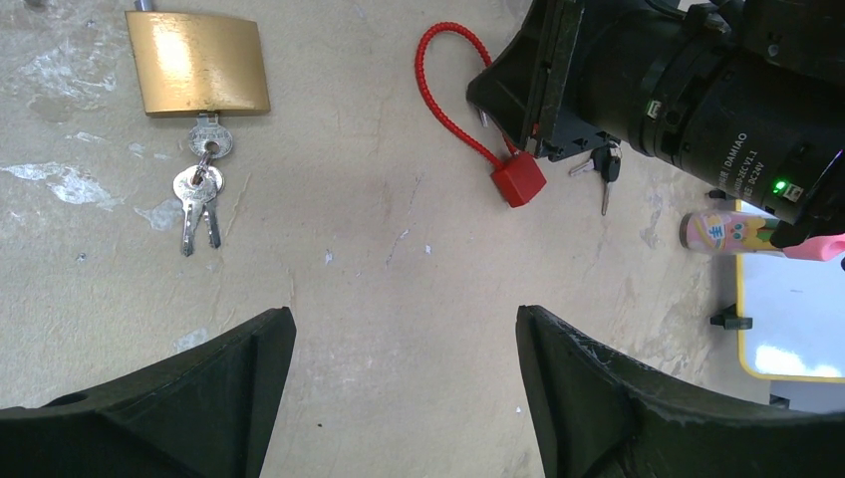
### If this photo were rotated 90 degrees clockwise, would the brass padlock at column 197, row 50 end up nearer the bottom or top?
A. top
B. bottom
A. top

### If someone viewed this photo upside down, would the small silver key at column 209, row 136 look lower than the brass padlock to them?
A. no
B. yes
A. no

### Moving sideways, through which edge could the brass padlock leave the frame only after the longer trip: left or right?
A. right
B. left
A. right

### Which half of the picture (right or left) would you mask so that the small silver key at column 209, row 136 stays visible?
A. right
B. left
A. right

### Would you be wrong to say the small silver key at column 209, row 136 is in neither the centre nor the right of the picture?
A. yes
B. no
B. no

